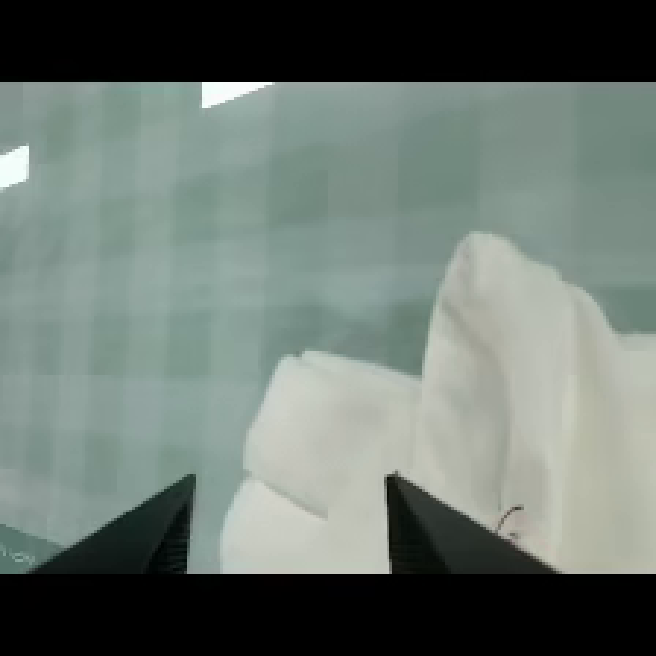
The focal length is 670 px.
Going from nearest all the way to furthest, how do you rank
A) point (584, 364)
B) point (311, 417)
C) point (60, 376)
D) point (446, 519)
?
point (446, 519) < point (584, 364) < point (311, 417) < point (60, 376)

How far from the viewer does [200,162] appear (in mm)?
410

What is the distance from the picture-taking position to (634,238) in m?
0.236

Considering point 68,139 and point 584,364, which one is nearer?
point 584,364

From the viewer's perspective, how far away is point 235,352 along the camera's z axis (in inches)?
14.79

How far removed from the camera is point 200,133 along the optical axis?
41.2 cm

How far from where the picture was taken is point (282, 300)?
13.91 inches

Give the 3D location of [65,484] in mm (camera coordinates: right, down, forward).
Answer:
(-158, 87, 485)

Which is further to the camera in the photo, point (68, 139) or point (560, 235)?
point (68, 139)

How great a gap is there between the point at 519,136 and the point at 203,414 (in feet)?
0.728

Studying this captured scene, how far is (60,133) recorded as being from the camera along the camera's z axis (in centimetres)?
53.6

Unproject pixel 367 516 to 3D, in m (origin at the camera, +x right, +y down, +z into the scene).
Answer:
(0.038, 0.070, 0.308)

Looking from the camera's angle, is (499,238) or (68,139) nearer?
(499,238)

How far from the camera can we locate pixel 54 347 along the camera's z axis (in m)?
0.514

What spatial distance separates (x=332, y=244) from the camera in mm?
331

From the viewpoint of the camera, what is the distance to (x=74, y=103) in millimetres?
523

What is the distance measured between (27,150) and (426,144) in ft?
1.318

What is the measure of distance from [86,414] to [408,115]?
0.980ft

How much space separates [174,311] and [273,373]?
0.096 m

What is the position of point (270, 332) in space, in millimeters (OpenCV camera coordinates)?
(-7, -17, 358)

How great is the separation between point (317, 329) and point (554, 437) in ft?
0.426

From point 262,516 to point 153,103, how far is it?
0.283 metres

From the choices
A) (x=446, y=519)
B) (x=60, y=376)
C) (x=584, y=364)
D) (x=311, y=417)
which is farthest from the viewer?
(x=60, y=376)
